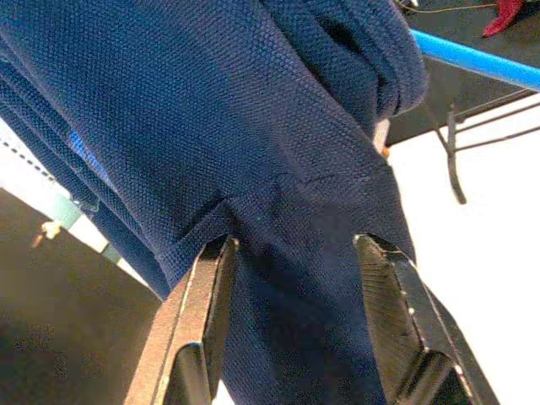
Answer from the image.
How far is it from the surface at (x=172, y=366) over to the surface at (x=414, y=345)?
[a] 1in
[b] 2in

[b]

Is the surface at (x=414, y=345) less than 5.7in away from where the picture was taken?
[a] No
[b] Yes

[b]

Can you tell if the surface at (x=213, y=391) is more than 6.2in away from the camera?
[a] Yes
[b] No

[b]

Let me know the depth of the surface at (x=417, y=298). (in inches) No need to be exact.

3in

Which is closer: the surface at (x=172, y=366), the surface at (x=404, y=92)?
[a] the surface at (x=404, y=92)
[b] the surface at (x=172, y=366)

[b]

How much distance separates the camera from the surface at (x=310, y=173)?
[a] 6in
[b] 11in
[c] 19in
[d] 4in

[d]

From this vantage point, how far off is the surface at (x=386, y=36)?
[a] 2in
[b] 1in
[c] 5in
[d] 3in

[d]

